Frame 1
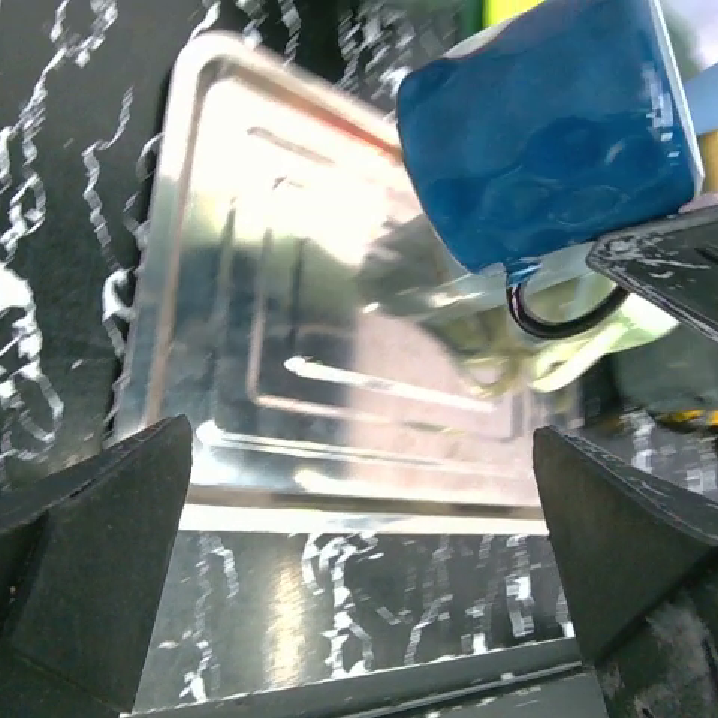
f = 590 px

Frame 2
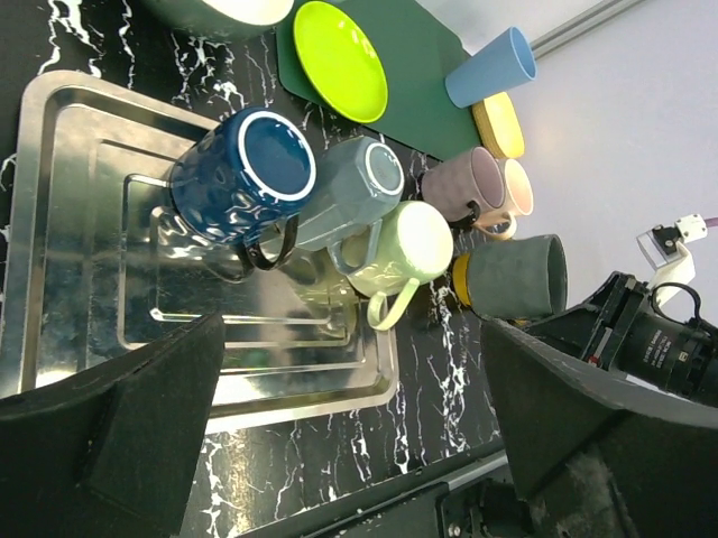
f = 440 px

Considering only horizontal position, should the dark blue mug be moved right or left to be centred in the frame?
right
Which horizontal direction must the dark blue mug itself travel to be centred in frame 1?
left
